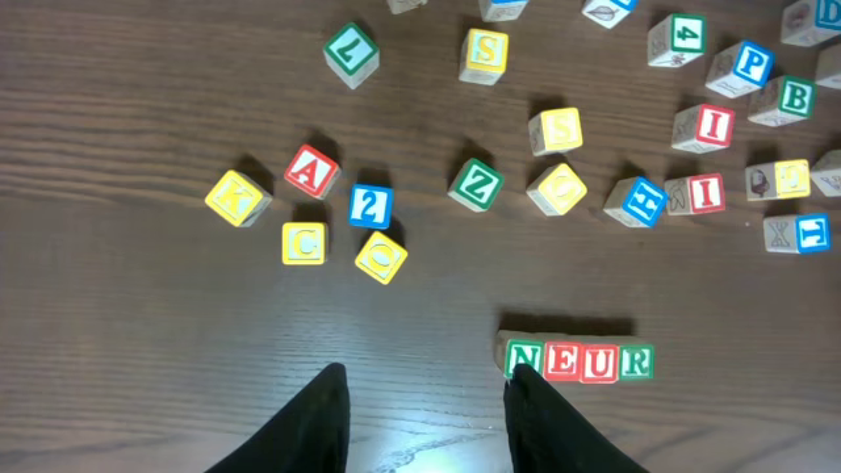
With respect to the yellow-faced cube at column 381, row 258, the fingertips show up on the right side of the frame.
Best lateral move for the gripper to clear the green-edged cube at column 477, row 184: left.
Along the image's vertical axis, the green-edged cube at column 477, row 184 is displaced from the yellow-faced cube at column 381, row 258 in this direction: up.
